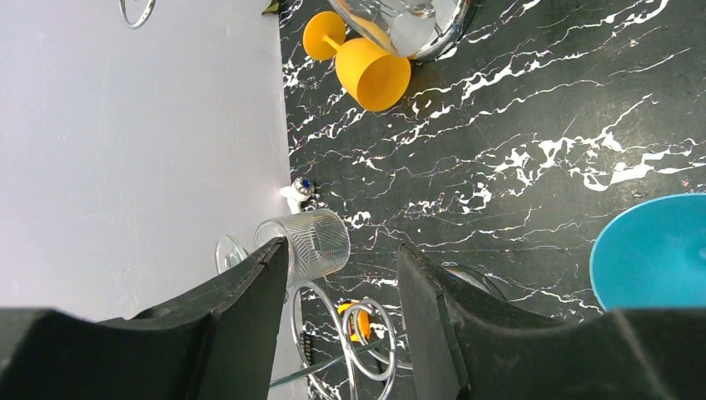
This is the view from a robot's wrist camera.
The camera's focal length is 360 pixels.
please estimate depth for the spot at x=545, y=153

Depth: 0.366 metres.

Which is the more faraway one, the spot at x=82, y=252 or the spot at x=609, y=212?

The spot at x=82, y=252 is further away.

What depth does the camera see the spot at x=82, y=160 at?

Its depth is about 0.492 metres.

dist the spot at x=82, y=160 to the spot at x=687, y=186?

roughly 0.675 metres

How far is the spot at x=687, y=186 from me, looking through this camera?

It's 0.290 metres away.

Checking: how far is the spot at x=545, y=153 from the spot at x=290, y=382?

Roughly 0.565 metres.

